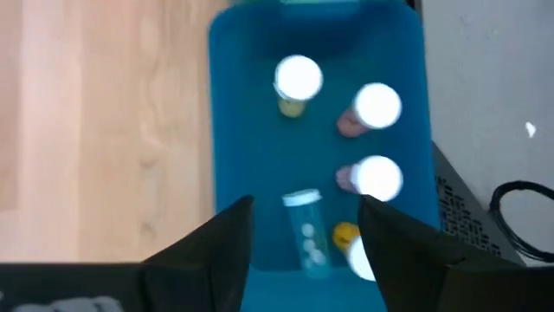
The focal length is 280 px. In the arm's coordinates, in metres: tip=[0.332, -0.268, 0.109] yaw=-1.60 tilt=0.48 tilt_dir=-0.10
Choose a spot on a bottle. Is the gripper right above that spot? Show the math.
Bottle: pixel (300, 200)
Spot straight below the gripper: (288, 198)
Offset right in the image ≈ 0.008 m
Offset up in the image ≈ -0.002 m
Image right, in the arm's axes = (cos(yaw), sin(yaw)) = (cos(-1.60), sin(-1.60)) = (-0.029, -1.000)
Image up, in the arm's axes = (-sin(yaw), cos(yaw)) = (1.000, -0.029)
Move = offset right * image right + offset up * image up = 0.008 * (-0.029, -1.000) + (-0.002) * (1.000, -0.029) = (-0.002, -0.008) m
Goal = tip + move = (0.332, -0.268) + (-0.002, -0.008) = (0.330, -0.276) m
Distance to move = sqrt((-0.002)^2 + (-0.008)^2) = 0.008 m
Lined up (within 0.02 m)? 0.008 < 0.02, so yes
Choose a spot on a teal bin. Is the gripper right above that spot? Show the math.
Teal bin: pixel (280, 154)
Spot straight below the gripper: (288, 198)
Offset right in the image ≈ -0.006 m
Offset up in the image ≈ 0.034 m
Image right, in the arm's axes = (cos(yaw), sin(yaw)) = (cos(-1.60), sin(-1.60)) = (-0.029, -1.000)
Image up, in the arm's axes = (-sin(yaw), cos(yaw)) = (1.000, -0.029)
Move = offset right * image right + offset up * image up = -0.006 * (-0.029, -1.000) + 0.034 * (1.000, -0.029) = (0.034, 0.005) m
Goal = tip + move = (0.332, -0.268) + (0.034, 0.005) = (0.366, -0.263) m
Distance to move = sqrt(0.034^2 + 0.005^2) = 0.034 m
Lined up (within 0.02 m)? 0.034 >= 0.02, so no
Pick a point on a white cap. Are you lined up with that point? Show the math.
White cap: pixel (377, 103)
Spot straight below the gripper: (288, 198)
Offset right in the image ≈ 0.048 m
Offset up in the image ≈ 0.055 m
Image right, in the arm's axes = (cos(yaw), sin(yaw)) = (cos(-1.60), sin(-1.60)) = (-0.029, -1.000)
Image up, in the arm's axes = (-sin(yaw), cos(yaw)) = (1.000, -0.029)
Move = offset right * image right + offset up * image up = 0.048 * (-0.029, -1.000) + 0.055 * (1.000, -0.029) = (0.054, -0.050) m
Goal = tip + move = (0.332, -0.268) + (0.054, -0.050) = (0.386, -0.318) m
Distance to move = sqrt(0.054^2 + (-0.050)^2) = 0.074 m
Lined up (within 0.02 m)? 0.074 >= 0.02, so no
